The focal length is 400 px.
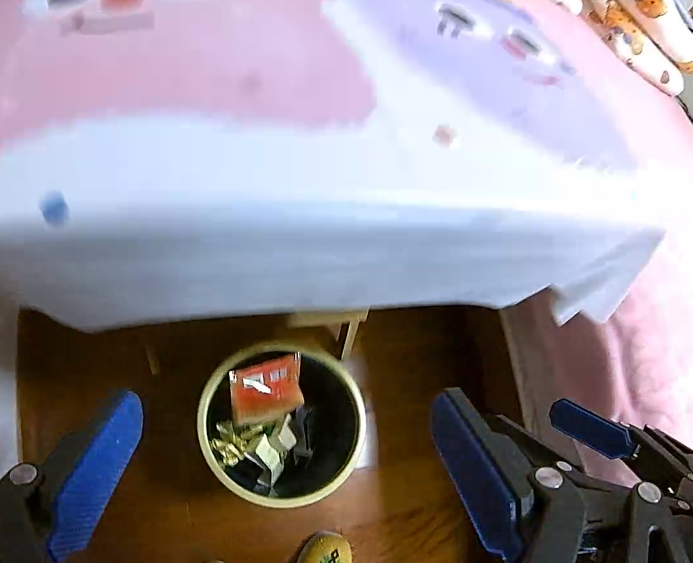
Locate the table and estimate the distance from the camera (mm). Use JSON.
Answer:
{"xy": [180, 210], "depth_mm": 159}

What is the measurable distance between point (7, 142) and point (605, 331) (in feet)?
2.090

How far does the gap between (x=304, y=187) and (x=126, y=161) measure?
0.085m

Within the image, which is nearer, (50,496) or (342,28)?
(50,496)

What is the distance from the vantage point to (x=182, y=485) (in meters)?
0.642

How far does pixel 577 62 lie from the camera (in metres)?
0.412

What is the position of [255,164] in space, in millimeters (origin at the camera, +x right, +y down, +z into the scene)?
(-41, -55, 178)

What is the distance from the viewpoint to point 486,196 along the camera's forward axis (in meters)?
0.218

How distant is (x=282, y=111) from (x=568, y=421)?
0.774ft

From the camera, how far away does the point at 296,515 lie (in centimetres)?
68.7

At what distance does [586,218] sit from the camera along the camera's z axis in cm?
25.5

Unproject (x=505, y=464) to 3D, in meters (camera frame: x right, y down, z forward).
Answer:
(0.038, 0.041, 0.079)

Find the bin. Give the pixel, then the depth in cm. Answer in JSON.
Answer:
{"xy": [281, 486], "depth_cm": 59.5}

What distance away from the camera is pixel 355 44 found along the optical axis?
0.809 ft

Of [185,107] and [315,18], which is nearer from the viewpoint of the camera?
[185,107]

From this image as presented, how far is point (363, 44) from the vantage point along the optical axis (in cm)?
25.0

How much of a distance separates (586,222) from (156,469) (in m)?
0.769

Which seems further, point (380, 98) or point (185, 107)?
point (380, 98)

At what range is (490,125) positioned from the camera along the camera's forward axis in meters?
0.252
